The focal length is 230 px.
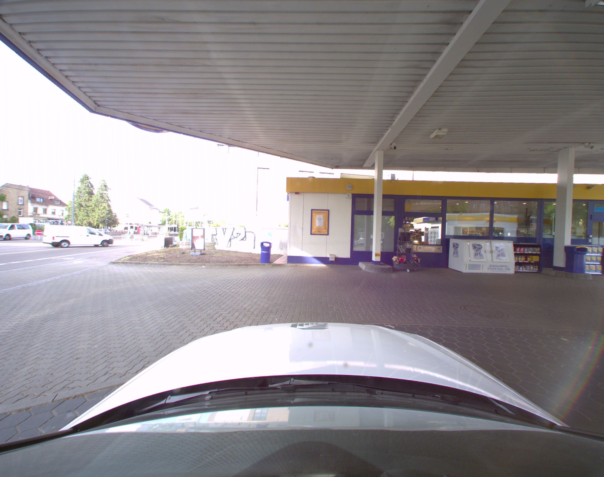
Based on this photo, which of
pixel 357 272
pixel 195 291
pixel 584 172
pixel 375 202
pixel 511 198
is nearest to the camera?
pixel 195 291

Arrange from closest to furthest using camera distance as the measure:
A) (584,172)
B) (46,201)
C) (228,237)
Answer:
(584,172), (228,237), (46,201)

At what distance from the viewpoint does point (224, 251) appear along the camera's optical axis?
1631cm

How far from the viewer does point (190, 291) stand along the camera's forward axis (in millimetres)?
5850

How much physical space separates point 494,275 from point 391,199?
441 centimetres

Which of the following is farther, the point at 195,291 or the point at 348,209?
the point at 348,209

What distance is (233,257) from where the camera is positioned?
1197 cm

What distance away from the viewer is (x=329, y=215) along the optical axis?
30.6 feet

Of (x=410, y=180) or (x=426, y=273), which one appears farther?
(x=410, y=180)

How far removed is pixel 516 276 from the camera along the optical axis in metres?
7.69

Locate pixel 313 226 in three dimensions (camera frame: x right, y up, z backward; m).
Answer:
(0.31, 0.44, -9.36)

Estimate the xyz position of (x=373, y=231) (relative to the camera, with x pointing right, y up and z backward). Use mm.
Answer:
(2613, 204, -8817)

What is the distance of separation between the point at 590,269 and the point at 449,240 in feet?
16.7

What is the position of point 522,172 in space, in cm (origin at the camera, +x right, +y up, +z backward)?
(1007, 295, -1052)

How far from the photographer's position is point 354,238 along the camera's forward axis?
30.9 feet

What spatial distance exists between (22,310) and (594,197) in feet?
59.0

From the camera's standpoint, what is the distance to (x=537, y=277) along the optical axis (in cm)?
762

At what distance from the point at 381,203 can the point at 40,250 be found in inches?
939

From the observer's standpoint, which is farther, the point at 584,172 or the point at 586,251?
the point at 584,172

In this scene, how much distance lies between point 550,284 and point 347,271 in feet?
19.7

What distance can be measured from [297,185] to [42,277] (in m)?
9.73

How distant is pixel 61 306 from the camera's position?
4.94 meters

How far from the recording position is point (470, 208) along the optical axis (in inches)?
481
